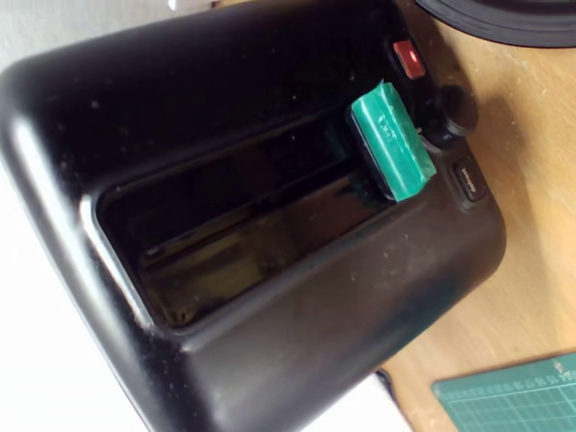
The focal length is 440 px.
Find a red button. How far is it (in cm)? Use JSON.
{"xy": [408, 59], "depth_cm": 28.2}
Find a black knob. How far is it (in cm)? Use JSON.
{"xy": [453, 113], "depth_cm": 26.7}
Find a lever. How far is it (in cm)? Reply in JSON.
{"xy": [393, 141], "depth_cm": 23.5}
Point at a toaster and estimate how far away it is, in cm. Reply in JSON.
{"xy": [244, 240], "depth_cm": 20.1}
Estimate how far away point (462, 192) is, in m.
0.28
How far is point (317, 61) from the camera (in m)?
0.25
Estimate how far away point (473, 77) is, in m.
0.31
